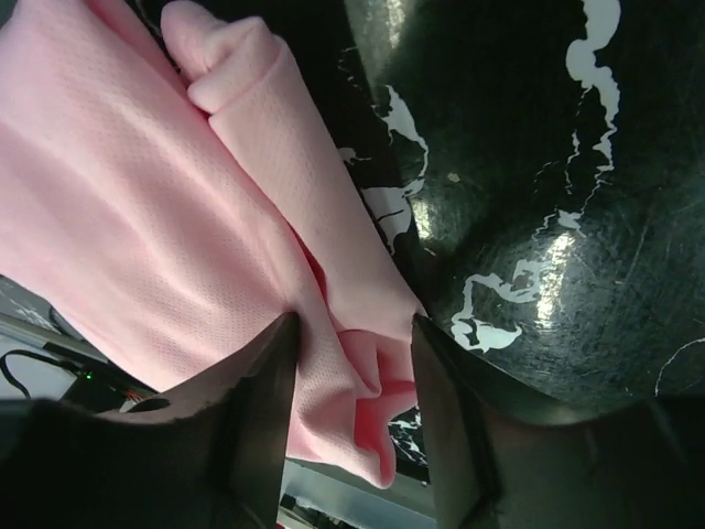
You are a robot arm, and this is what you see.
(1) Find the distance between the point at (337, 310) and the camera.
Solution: Approximately 13.2 cm.
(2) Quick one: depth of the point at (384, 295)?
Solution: Its depth is about 13.2 cm.
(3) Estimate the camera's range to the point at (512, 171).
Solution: Estimated at 9.6 cm.
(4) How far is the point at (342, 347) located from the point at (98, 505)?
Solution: Somewhere around 10.2 cm.
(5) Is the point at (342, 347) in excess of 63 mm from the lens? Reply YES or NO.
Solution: YES
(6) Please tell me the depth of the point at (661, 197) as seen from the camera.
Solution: Maybe 8.7 cm.
